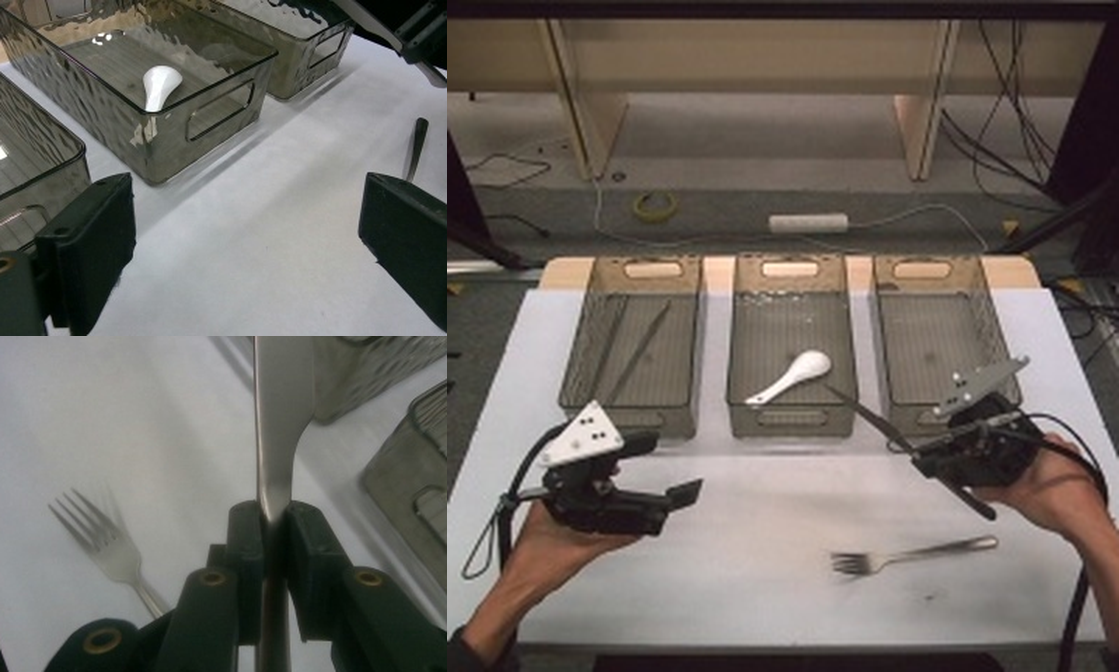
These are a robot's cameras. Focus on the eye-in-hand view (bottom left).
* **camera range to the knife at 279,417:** 0.088 m.
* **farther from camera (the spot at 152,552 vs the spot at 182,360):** The spot at 182,360.
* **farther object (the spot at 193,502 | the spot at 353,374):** The spot at 193,502.
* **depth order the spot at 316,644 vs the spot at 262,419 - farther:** The spot at 316,644.
